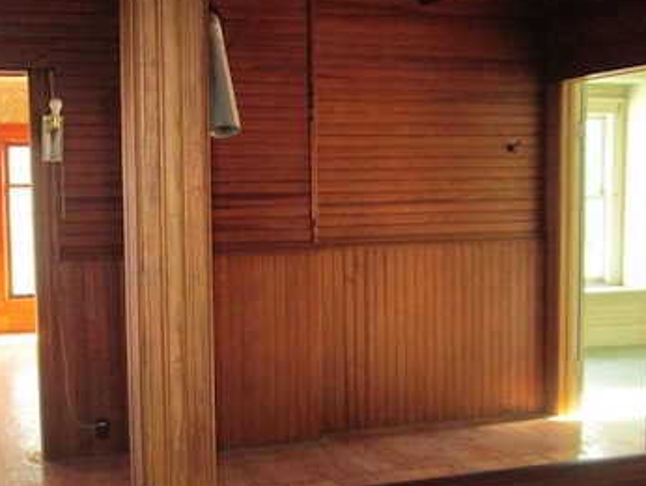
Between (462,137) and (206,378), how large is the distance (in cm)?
448

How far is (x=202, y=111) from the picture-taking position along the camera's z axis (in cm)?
194

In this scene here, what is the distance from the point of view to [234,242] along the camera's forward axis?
18.3ft

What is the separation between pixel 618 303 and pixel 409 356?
13.1 ft

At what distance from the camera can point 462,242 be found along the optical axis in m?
6.21

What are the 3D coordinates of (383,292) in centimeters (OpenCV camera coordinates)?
(38, 31, 601)

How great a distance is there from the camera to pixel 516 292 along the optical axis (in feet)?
21.0

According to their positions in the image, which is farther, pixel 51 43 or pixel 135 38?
pixel 51 43

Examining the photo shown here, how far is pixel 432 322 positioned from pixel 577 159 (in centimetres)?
144

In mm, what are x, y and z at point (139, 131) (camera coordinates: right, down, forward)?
(-369, -222, 1906)

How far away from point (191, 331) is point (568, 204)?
4.80m

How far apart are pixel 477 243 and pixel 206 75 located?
177 inches

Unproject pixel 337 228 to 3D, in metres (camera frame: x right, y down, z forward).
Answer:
(0.08, -0.08, 5.87)

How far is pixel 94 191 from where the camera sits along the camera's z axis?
211 inches

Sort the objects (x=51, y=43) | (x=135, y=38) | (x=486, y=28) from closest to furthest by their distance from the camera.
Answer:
(x=135, y=38)
(x=51, y=43)
(x=486, y=28)

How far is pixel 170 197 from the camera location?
1.92m

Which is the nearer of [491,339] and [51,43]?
[51,43]

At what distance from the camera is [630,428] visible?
19.6ft

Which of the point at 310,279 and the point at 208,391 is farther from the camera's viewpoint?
the point at 310,279

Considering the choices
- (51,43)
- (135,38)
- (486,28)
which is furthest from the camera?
(486,28)

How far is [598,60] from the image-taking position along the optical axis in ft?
19.3

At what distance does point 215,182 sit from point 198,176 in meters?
3.62

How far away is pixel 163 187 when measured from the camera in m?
1.91
